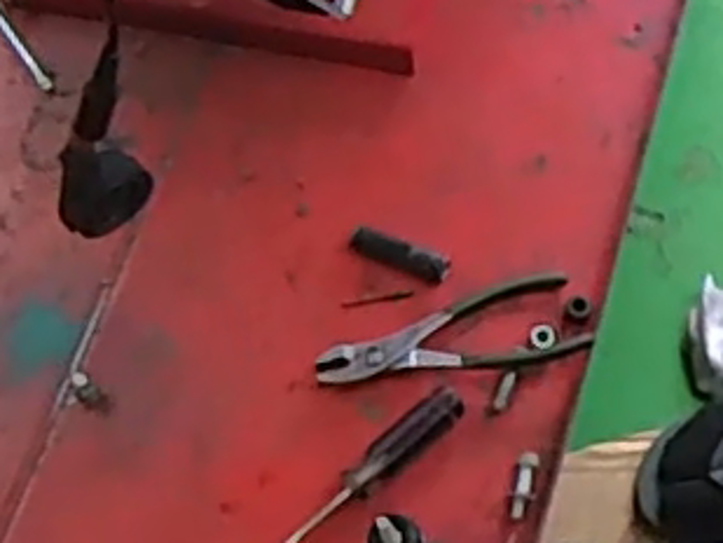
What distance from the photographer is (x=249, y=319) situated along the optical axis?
1036 mm

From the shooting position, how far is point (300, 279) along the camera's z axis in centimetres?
104.5

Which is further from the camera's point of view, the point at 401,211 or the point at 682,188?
the point at 682,188

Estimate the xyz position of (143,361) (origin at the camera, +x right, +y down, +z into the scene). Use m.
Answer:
(-0.163, 0.068, 1.023)

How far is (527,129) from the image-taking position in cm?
107.2

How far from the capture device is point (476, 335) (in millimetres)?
998

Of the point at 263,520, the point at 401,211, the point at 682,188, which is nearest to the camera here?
the point at 263,520

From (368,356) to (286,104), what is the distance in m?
0.237

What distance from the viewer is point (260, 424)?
994 mm

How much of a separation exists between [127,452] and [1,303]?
0.170 meters

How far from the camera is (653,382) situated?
113.5cm

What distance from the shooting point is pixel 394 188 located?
1.067 m

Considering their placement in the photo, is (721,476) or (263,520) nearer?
(263,520)

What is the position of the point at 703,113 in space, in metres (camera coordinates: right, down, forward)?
(0.316, -0.146, 1.247)

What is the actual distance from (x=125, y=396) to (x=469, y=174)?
0.314 m

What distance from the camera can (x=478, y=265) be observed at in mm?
1029

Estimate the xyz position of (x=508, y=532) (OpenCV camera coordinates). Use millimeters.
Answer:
(102, 181, 933)

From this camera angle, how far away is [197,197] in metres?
1.077

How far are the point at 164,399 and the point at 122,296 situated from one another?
92 mm

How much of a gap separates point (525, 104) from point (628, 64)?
89mm

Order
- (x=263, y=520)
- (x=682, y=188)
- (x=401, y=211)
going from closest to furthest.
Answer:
(x=263, y=520), (x=401, y=211), (x=682, y=188)

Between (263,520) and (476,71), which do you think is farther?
(476,71)

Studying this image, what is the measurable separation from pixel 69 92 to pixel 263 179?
7.33 inches
